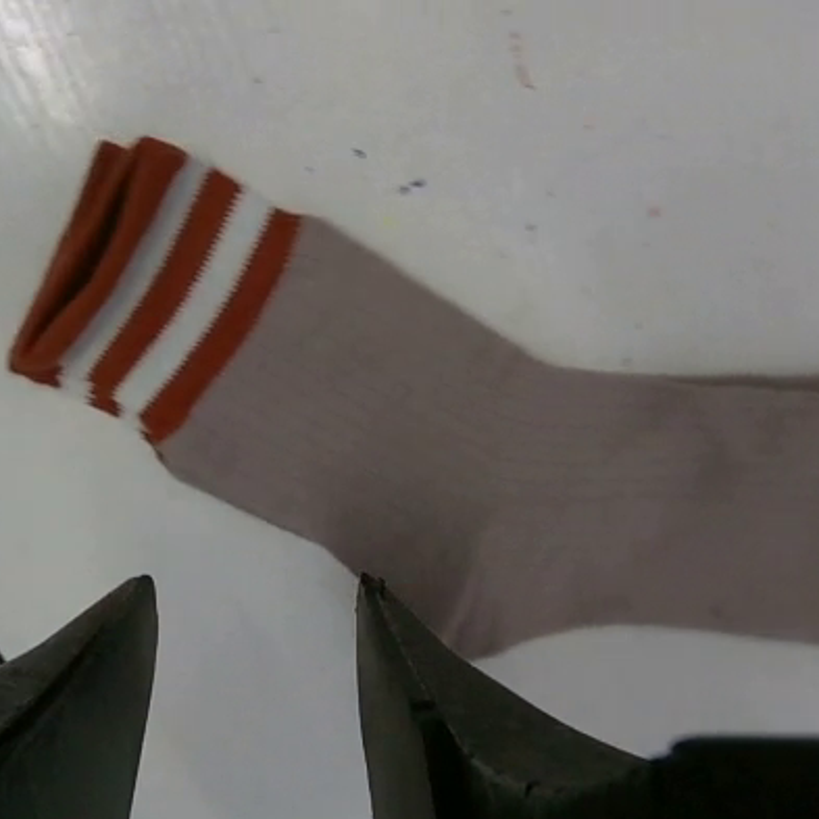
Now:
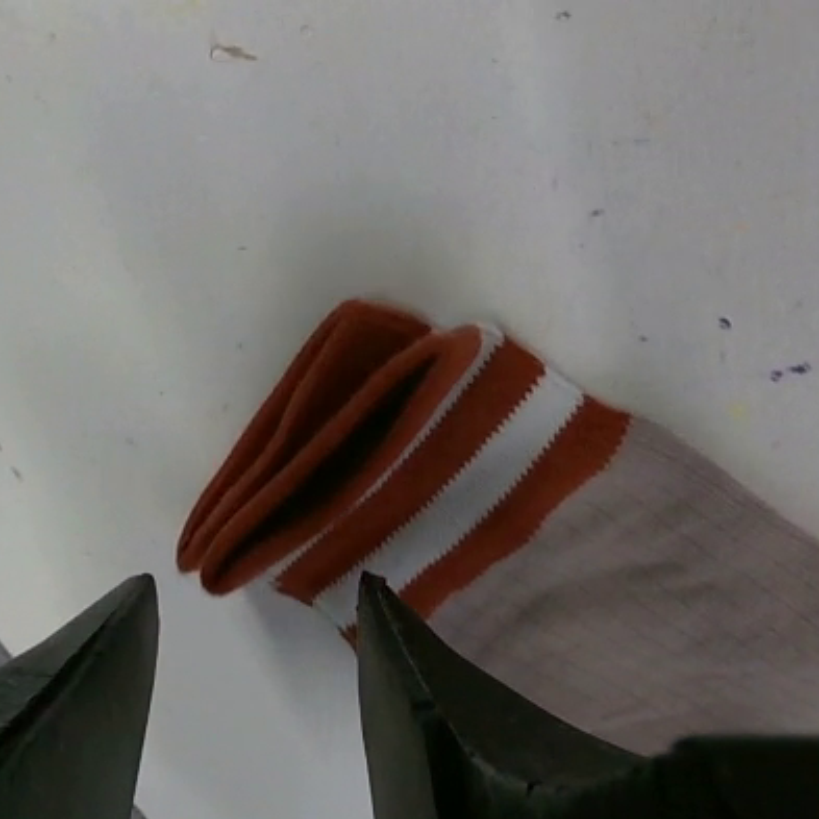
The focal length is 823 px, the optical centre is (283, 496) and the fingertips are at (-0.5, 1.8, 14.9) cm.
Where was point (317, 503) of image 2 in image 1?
[103, 309]
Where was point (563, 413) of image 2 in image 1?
[260, 223]
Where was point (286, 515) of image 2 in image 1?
[85, 326]
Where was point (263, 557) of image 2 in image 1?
[68, 355]
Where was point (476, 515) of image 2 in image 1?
[213, 311]
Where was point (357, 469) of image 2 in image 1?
[127, 280]
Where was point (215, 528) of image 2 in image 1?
[30, 333]
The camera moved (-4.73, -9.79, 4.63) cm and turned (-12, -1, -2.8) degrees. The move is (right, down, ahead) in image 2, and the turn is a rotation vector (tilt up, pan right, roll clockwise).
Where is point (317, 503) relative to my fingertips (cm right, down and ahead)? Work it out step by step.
Match in image 1: (103, 309)
Lens distortion: small
Corrected for the turn = (103, 309) rotated by (12, 1, 2.8) degrees = (120, 108)
Disparity in y = 108 − 503 = -395 px
Pixels from centre = 108 − 496 = -388 px
Depth = (focal length × move down − pixels from centre × move ahead) / disparity = (823 × (-9.79) − (-388) × 4.63) / (-395) = (-8057.17 − (-1796.44)) / (-395) = -6260.73 / (-395) = 15.8 cm
Right of the camera = (x − centre x) × depth / focal length = (317 − 283) × 15.8 / 823 = 0.7 cm
Down from the camera = (y − centre y) × depth / focal length = (503 − 496) × 15.8 / 823 = 0.1 cm
From the fingertips = (right, down, depth) − fingertips = (0.7, 0.1, 15.8) − (-0.5, 1.8, 14.9) = (1.2, -1.7, 0.9) cm
Between the fingers? no
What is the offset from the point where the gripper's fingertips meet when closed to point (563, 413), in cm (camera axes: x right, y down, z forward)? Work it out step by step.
Match in image 1: (260, 223)
Lens distortion: small
Corrected for the turn = (260, 223) rotated by (12, 1, 2.8) degrees = (292, 14)
Disparity in y = 14 − 413 = -399 px
Pixels from centre = 14 − 496 = -482 px
Depth = (focal length × move down − pixels from centre × move ahead) / disparity = (823 × (-9.79) − (-482) × 4.63) / (-399) = (-8057.17 − (-2231.66)) / (-399) = -5825.51 / (-399) = 14.6 cm
Right of the camera = (x − centre x) × depth / focal length = (563 − 283) × 14.6 / 823 = 5.0 cm
Down from the camera = (y − centre y) × depth / focal length = (413 − 496) × 14.6 / 823 = -1.5 cm
From the fingertips = (right, down, depth) − fingertips = (5.0, -1.5, 14.6) − (-0.5, 1.8, 14.9) = (5.5, -3.3, -0.3) cm
Between the fingers? no
